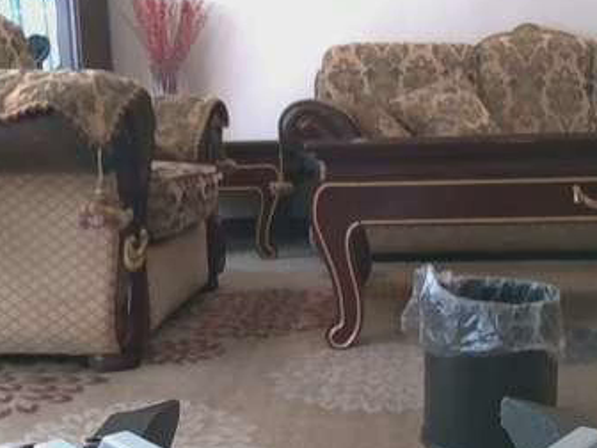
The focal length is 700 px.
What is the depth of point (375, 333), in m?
1.864
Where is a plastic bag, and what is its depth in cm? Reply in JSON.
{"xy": [464, 315], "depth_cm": 105.9}
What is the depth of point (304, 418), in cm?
130.8
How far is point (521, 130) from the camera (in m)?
3.184
